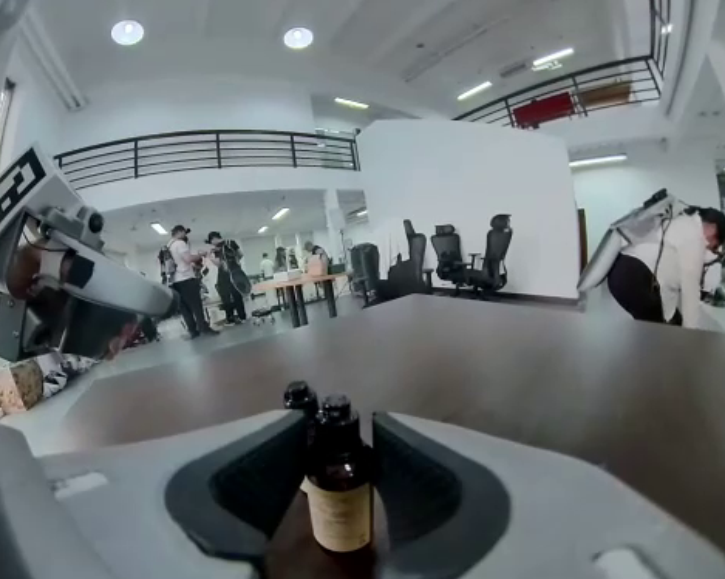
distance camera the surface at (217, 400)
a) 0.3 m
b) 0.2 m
b
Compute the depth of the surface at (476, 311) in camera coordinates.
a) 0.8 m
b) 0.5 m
b
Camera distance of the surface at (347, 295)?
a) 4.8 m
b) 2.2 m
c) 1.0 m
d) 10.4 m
a
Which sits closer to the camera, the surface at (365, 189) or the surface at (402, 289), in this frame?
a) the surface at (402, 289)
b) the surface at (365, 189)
a
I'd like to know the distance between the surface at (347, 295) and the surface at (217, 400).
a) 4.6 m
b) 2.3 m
a
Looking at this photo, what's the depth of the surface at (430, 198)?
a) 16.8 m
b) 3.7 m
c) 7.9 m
b
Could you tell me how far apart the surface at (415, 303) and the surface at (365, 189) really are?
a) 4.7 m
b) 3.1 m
a
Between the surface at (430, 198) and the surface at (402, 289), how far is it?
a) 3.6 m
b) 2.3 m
b
